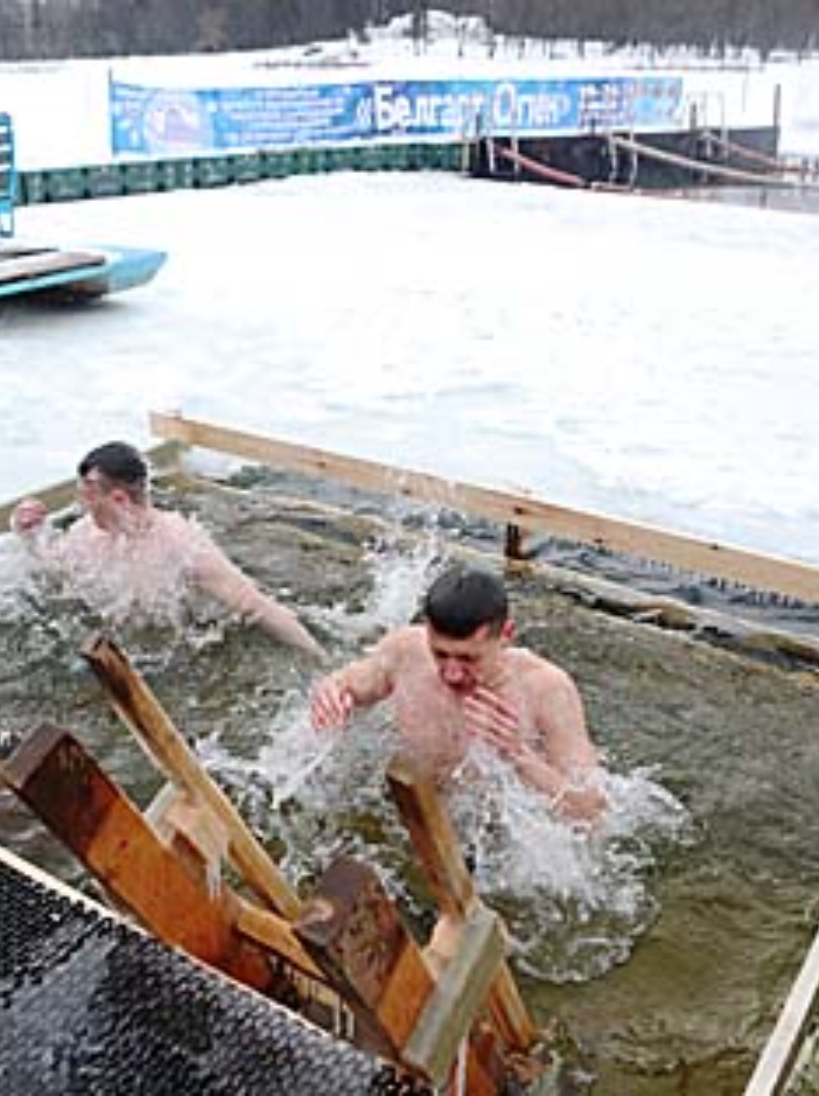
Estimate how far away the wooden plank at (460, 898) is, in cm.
149.3
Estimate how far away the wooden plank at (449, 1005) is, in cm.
142.1
